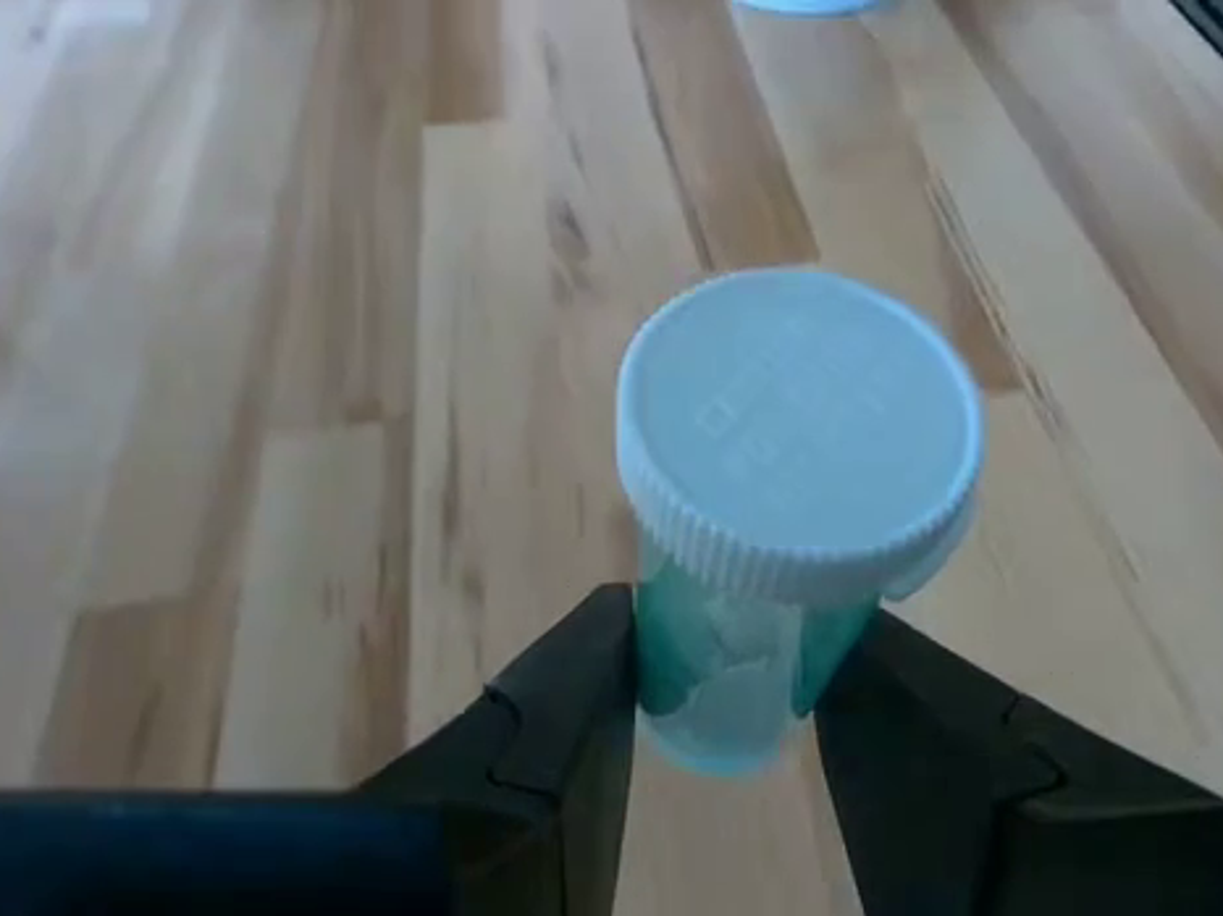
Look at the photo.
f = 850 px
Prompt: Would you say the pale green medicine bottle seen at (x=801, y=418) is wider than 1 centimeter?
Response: yes

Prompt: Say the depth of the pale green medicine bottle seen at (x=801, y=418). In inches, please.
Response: 2.5 inches

